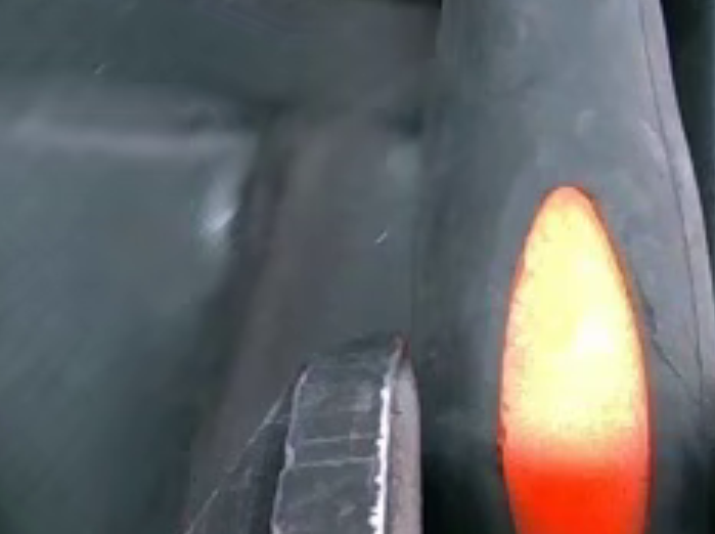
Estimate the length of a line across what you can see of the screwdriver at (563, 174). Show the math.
Physical size ≈ 2.0 cm
Edges: (425, 182), (692, 168)
Size in the image = sqrt((692 - 425)^2 + (182 - 168)^2) = 267 px
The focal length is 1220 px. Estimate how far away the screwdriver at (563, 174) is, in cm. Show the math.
Distance = focal length * physical size / size in the image = 1220 * 2.0 / 267 = 9.1 cm
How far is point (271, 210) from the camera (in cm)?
10.7
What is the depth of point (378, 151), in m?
0.116
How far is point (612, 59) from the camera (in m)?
0.089
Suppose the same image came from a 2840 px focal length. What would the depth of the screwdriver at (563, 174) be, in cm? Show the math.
Distance = focal length * physical size / size in the image = 2840 * 2.0 / 267 = 21.3 cm
